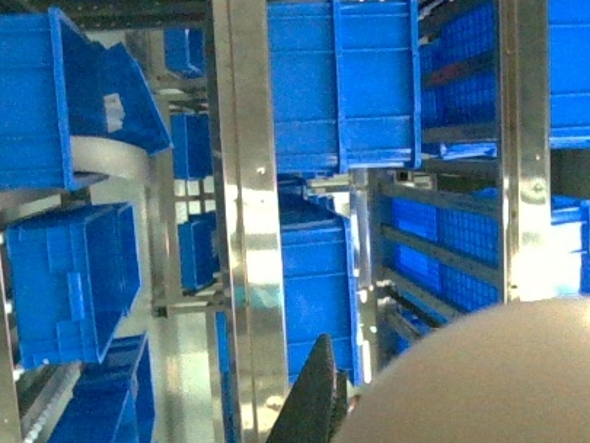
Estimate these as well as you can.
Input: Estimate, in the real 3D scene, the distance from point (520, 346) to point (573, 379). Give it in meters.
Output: ~0.007 meters.
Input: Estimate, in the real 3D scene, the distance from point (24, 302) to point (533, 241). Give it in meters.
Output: ~1.075 meters.
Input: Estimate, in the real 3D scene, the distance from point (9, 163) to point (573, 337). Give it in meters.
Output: ~1.260 meters.
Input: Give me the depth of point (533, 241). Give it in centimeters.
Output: ~115.9 centimeters.
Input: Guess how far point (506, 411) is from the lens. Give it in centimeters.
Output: ~6.4 centimeters.
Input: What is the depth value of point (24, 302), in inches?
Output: ~50.7 inches.
